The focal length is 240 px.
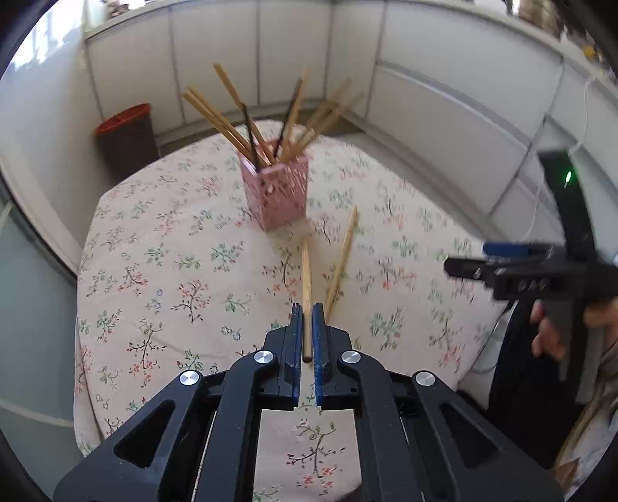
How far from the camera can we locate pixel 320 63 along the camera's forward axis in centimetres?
102.0

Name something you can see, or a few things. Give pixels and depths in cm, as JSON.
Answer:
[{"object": "bin", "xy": [128, 138], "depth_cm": 62.8}]

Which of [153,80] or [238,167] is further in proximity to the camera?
[153,80]

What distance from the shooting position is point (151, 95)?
0.739 meters

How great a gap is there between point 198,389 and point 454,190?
0.961 m

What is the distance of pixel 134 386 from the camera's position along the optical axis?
0.581ft

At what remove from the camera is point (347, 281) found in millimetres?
278

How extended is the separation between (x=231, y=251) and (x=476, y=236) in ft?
2.687

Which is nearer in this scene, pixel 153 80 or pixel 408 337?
pixel 408 337

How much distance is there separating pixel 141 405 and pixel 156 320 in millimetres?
105

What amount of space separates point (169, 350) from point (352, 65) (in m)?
1.260

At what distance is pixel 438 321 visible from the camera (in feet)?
0.814

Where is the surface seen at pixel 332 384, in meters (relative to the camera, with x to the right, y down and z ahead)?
(0.008, 0.043, 0.069)

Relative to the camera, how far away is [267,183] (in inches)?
10.90

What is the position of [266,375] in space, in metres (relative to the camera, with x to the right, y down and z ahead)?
(-0.015, 0.042, 0.073)

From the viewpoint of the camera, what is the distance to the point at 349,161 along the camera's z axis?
17.35 inches

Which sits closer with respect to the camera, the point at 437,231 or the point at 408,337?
the point at 408,337

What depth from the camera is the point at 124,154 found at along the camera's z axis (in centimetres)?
66.4
